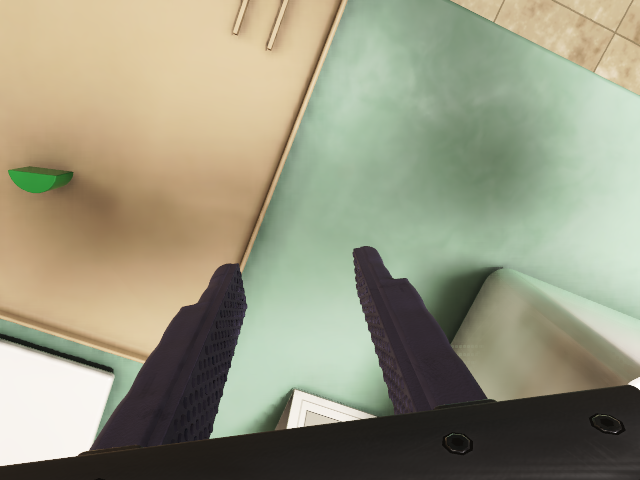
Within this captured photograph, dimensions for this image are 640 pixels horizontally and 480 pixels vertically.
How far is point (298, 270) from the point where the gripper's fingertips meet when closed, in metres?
0.164

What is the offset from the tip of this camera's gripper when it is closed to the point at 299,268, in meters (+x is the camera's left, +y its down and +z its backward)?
(0.008, 0.006, -0.163)

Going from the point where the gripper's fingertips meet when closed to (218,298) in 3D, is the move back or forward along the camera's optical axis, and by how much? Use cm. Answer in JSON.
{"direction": "back", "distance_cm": 4.3}

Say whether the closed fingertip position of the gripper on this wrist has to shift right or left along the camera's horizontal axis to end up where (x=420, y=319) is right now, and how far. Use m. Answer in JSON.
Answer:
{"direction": "right", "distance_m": 0.041}

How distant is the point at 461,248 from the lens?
14.67 inches

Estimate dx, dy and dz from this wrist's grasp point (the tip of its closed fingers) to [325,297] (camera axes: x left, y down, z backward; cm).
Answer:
(-1.5, 3.3, -17.2)

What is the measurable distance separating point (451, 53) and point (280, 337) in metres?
0.279

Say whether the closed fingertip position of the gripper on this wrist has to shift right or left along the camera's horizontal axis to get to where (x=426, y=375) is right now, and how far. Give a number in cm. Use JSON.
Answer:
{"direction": "right", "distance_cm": 3.6}

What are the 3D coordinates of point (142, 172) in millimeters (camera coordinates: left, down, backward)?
(142, -54, -336)

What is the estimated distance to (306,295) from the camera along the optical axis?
0.378 meters

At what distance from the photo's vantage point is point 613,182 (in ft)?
1.190

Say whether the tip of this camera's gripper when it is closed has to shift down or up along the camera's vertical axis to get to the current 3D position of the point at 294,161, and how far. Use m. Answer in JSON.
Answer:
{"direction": "up", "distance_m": 0.083}

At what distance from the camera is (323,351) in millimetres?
394

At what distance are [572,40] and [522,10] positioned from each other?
159 mm

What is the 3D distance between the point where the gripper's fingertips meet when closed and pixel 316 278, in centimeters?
16.7

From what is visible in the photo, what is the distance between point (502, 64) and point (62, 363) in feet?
1.453

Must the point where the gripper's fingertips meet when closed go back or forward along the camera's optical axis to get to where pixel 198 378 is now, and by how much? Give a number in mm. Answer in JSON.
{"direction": "back", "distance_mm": 87}

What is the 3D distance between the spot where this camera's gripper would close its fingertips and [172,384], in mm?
102

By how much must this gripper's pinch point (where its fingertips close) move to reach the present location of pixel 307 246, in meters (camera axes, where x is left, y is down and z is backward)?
(0.001, -0.013, -0.158)

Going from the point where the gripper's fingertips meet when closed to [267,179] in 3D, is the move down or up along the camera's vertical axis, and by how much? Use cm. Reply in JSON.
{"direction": "up", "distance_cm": 6.8}
